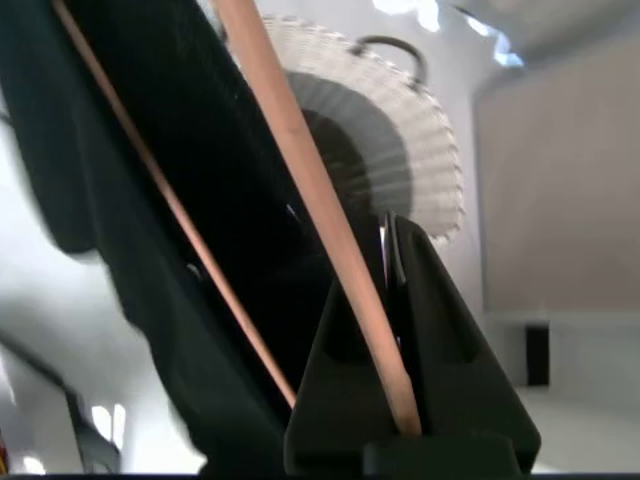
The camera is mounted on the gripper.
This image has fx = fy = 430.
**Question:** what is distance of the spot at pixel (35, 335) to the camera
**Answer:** Around 900 millimetres.

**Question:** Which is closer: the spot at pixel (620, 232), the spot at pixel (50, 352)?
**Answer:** The spot at pixel (50, 352) is nearer.

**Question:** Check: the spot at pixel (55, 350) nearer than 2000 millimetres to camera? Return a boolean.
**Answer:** True

